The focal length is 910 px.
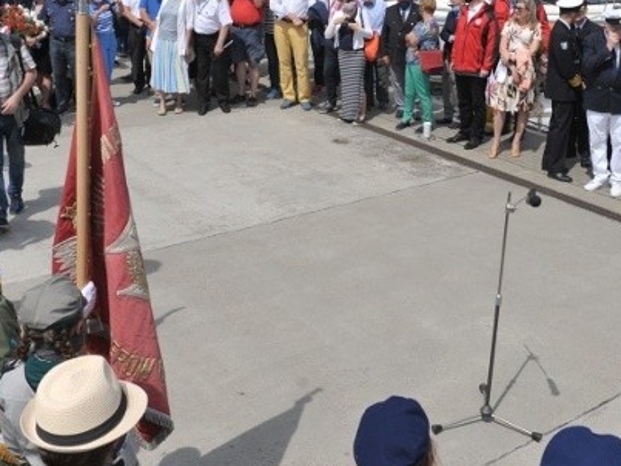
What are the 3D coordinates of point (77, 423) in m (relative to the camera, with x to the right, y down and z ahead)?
(-0.61, 0.50, 2.46)

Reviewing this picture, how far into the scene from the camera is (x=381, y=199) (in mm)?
8816

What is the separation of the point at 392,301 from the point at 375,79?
18.2ft

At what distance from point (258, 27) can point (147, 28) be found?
1484 mm

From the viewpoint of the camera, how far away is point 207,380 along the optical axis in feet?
19.0

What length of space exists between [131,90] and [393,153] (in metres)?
4.70

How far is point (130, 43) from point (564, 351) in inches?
350

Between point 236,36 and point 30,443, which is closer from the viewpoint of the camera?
point 30,443

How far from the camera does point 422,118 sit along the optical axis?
35.4 feet

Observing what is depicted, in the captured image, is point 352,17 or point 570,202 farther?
point 352,17

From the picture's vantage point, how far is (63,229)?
14.8ft

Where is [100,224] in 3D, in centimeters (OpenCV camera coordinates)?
(-98, -4, 437)

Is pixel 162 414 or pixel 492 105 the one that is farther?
pixel 492 105

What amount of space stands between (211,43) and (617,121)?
514 cm

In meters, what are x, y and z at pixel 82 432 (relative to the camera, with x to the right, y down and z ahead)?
(-0.59, 0.52, 2.46)

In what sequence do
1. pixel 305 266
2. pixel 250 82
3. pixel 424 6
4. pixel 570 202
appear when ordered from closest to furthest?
pixel 305 266
pixel 570 202
pixel 424 6
pixel 250 82

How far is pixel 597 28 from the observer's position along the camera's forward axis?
8.84 meters

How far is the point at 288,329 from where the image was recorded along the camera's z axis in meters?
6.39

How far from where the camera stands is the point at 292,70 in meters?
12.0

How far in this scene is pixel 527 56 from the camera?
9246mm

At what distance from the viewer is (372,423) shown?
2.63 m

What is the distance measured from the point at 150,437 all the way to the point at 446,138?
7082mm

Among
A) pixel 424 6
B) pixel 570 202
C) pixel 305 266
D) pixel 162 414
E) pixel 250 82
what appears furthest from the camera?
pixel 250 82
